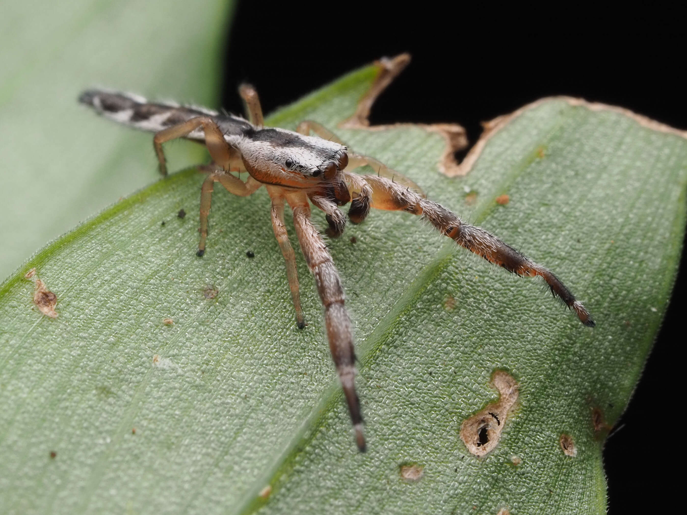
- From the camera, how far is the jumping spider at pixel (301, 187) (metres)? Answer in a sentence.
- The distance between the lens and the jumping spider at pixel (301, 187) is 0.022m.
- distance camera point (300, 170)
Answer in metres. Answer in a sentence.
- Measured from the camera, point (300, 170) is 0.022m away.
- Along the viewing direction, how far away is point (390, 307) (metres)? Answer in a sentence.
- Point (390, 307) appears at a camera distance of 0.020m.
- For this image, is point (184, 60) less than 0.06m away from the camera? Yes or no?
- Yes
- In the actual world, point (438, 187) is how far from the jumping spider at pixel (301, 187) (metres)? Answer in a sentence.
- In the real scene, point (438, 187) and the jumping spider at pixel (301, 187) are separated by 0.004m, point to point.
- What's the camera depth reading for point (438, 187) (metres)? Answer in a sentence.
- In camera coordinates, point (438, 187) has a depth of 0.023m.
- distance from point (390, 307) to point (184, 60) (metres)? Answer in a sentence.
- Point (184, 60) lies at a distance from point (390, 307) of about 0.011m.
